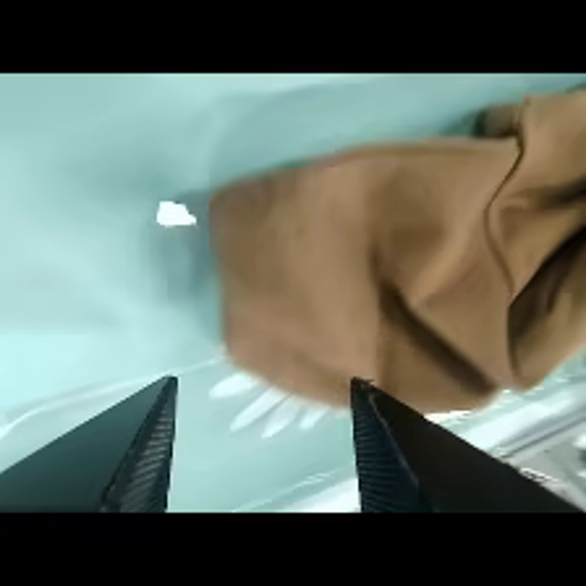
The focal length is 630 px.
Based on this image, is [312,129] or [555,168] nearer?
[312,129]

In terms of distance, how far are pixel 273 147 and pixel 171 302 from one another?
0.055 meters

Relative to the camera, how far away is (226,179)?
168 mm

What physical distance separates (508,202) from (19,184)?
190mm

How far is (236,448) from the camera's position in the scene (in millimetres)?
269

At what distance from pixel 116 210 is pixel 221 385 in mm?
94

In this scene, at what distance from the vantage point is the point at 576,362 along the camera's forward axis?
16.78 inches

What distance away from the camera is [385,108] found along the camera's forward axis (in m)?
0.181

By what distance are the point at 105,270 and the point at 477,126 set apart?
129 mm

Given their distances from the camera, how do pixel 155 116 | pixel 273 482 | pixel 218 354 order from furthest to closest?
pixel 273 482 > pixel 218 354 > pixel 155 116

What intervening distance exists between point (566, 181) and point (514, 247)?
3.3 centimetres

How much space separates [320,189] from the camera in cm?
18.6

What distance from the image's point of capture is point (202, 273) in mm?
187

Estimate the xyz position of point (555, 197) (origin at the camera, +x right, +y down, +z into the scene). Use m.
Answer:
(0.120, -0.045, 0.267)

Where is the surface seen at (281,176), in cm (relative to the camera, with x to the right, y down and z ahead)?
(0.2, -3.5, 17.5)

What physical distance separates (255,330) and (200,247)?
0.146 ft

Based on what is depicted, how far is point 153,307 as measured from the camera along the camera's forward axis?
0.186 metres

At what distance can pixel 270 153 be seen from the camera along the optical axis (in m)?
0.170

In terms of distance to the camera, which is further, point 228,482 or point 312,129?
point 228,482

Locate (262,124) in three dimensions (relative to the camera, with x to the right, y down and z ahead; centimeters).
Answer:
(-0.3, -4.6, 16.2)

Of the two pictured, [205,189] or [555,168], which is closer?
[205,189]

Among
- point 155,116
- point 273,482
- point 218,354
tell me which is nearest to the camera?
point 155,116

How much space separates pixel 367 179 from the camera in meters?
0.198
